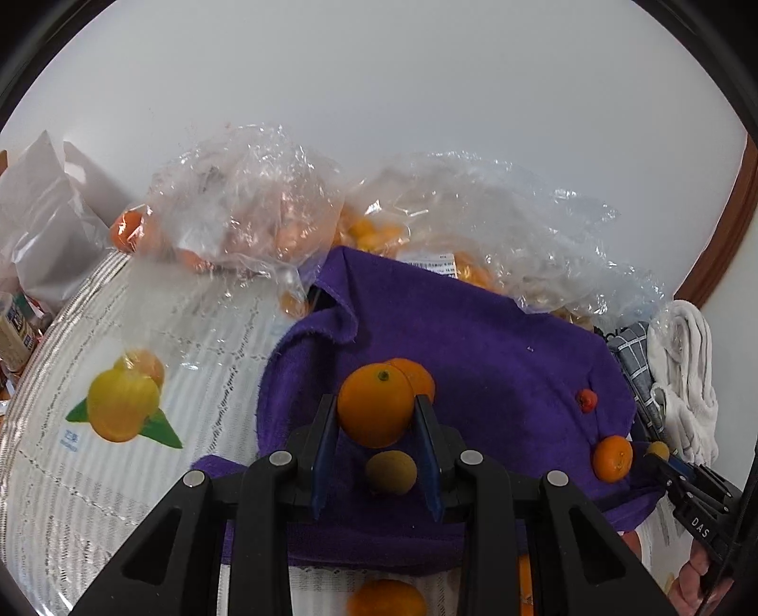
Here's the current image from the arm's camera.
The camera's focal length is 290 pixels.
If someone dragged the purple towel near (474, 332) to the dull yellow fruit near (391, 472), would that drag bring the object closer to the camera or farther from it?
Closer
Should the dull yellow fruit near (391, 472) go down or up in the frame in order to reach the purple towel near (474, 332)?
Up
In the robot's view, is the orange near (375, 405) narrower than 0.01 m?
No
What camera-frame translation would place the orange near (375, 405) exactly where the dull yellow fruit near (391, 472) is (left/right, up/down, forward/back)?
Right 0.007 m, down 0.040 m, forward 0.022 m
